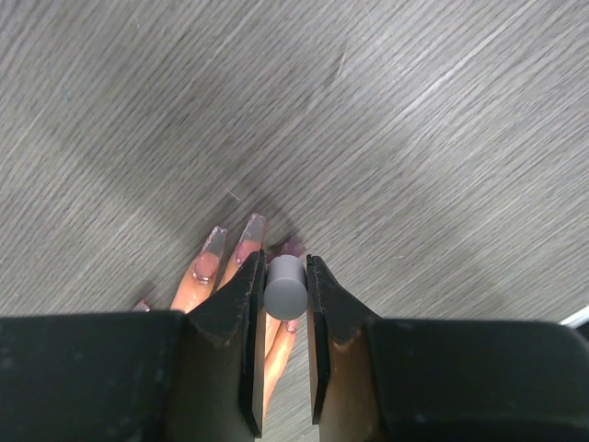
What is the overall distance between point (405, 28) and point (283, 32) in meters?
0.05

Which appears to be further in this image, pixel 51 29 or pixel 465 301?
pixel 465 301

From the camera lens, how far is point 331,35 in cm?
13.5

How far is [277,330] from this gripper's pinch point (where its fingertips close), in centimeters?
4.8

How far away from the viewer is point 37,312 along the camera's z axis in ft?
0.61

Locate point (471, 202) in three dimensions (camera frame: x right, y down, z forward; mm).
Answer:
(81, -9, 166)

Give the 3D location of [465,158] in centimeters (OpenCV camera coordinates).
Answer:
(7.4, -2.7, 15.7)

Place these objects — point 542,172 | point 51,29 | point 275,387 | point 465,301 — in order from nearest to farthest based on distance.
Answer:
point 51,29 → point 542,172 → point 465,301 → point 275,387

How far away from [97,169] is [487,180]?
6.77 inches

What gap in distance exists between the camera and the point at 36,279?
6.95 inches

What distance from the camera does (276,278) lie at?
122mm

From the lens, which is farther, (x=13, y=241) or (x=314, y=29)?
(x=13, y=241)

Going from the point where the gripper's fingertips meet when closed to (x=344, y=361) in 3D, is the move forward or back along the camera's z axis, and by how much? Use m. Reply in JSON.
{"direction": "back", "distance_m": 0.103}

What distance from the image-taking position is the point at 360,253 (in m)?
0.18

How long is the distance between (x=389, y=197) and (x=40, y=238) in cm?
16.3

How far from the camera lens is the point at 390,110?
0.483 ft

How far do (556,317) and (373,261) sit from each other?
113 mm

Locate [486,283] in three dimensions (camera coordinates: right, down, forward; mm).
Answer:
(99, 33, 186)

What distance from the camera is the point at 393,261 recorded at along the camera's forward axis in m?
0.18

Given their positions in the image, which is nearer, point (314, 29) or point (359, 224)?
point (314, 29)

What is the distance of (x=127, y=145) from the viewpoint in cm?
15.0

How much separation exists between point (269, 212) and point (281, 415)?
0.14m

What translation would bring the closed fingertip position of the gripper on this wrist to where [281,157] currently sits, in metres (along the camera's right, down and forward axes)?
(-0.003, -0.045, 0.005)

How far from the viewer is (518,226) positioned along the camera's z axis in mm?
172

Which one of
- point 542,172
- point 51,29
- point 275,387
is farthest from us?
point 275,387

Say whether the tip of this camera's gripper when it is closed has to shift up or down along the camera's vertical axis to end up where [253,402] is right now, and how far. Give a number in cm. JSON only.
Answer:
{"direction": "down", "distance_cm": 2.3}

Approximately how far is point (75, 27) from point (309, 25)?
0.283 feet
